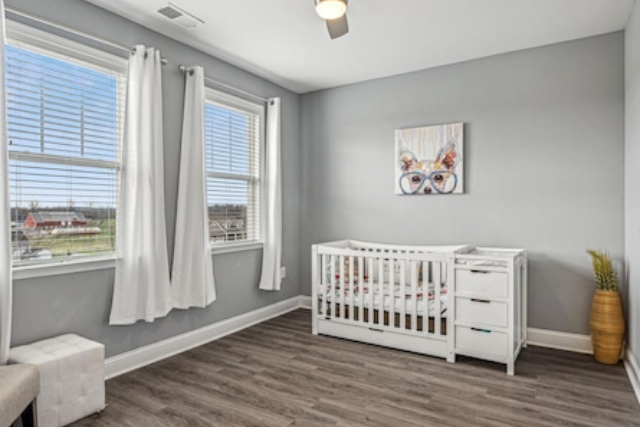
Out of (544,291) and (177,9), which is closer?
(177,9)

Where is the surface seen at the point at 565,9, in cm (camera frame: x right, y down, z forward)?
(171, -143, 280)

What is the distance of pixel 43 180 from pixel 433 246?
10.6 ft

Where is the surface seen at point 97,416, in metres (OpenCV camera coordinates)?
(-1.27, 1.15, 2.21)

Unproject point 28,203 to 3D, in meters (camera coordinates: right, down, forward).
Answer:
(-1.76, -0.06, 2.33)

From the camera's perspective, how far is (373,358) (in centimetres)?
314

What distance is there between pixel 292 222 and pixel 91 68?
261 cm

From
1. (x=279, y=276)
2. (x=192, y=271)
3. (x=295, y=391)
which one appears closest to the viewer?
(x=295, y=391)

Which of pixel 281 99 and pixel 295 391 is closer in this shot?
pixel 295 391

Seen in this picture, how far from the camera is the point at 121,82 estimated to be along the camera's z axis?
2814 mm

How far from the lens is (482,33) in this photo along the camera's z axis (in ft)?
10.4

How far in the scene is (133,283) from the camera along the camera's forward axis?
108 inches

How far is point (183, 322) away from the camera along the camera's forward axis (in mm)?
3266

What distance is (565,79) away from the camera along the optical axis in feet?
11.0

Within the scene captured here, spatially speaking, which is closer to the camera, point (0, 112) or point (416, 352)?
point (0, 112)

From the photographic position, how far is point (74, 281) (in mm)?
2532

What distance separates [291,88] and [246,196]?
1.43m

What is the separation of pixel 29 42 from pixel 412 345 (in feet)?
11.1

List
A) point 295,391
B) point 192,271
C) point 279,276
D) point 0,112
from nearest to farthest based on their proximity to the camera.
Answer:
point 0,112 → point 295,391 → point 192,271 → point 279,276

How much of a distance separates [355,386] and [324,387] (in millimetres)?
212

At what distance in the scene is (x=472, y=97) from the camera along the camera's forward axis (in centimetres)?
372

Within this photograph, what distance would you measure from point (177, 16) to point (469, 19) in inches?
83.8

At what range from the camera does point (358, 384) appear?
2671 mm
